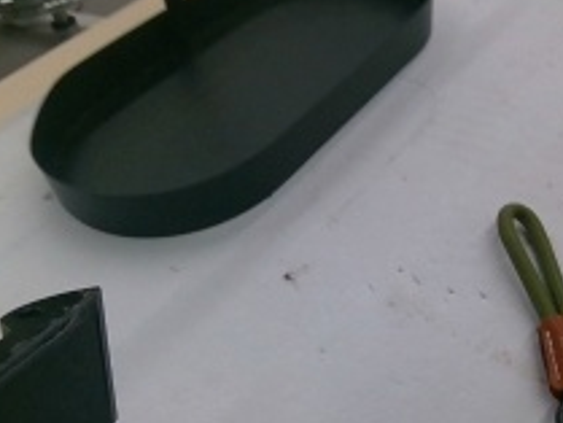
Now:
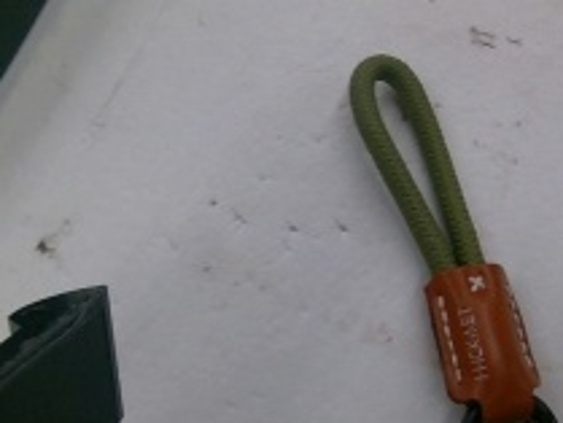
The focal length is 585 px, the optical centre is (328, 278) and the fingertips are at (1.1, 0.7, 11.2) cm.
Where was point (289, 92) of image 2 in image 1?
[456, 220]
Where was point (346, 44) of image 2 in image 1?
[493, 201]
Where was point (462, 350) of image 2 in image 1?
[561, 361]
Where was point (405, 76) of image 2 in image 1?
[531, 217]
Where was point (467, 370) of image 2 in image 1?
out of view
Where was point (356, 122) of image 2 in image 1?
[500, 234]
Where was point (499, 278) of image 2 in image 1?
out of view
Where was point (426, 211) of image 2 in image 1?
[540, 284]
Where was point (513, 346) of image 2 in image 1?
out of view
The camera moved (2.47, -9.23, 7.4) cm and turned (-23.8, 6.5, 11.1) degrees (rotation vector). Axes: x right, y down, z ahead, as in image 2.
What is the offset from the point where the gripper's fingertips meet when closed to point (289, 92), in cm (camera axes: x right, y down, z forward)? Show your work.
Same point in image 1: (456, 220)
Lens distortion: small
With the camera's turn undone = (456, 220) rotated by (23.8, -6.5, -11.1) degrees = (360, -69)
Shift in y = -69 - 92 = -161 px
Pixels from centre = -69 - 278 = -347 px
Depth = (focal length × move down - pixels from centre × move ahead) / shift = (585 × (-9.23) - (-347) × 7.4) / (-161) = (-5399.55 - (-2567.8)) / (-161) = -2831.75 / (-161) = 17.6 cm
Right of the camera = (x - centre x) × depth / focal length = (289 - 328) × 17.6 / 585 = -1.2 cm
Down from the camera = (y - centre y) × depth / focal length = (92 - 278) × 17.6 / 585 = -5.6 cm
Offset = (right, down, depth) - fingertips = (-1.2, -5.6, 17.6) - (1.1, 0.7, 11.2) = (-2.3, -6.3, 6.4) cm
Between the fingers? no
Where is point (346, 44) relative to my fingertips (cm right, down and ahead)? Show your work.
Same point in image 1: (493, 201)
Lens distortion: small
With the camera's turn undone = (493, 201) rotated by (23.8, -6.5, -11.1) degrees = (398, -101)
Shift in y = -101 - 44 = -145 px
Pixels from centre = -101 - 278 = -379 px
Depth = (focal length × move down - pixels from centre × move ahead) / shift = (585 × (-9.23) - (-379) × 7.4) / (-145) = (-5399.55 - (-2804.6)) / (-145) = -2594.95 / (-145) = 17.9 cm
Right of the camera = (x - centre x) × depth / focal length = (346 - 328) × 17.9 / 585 = 0.6 cm
Down from the camera = (y - centre y) × depth / focal length = (44 - 278) × 17.9 / 585 = -7.2 cm
Offset = (right, down, depth) - fingertips = (0.6, -7.2, 17.9) - (1.1, 0.7, 11.2) = (-0.5, -7.9, 6.7) cm
Between the fingers? no
